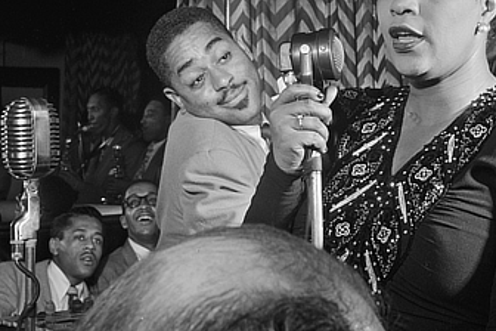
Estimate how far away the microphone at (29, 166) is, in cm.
196.3
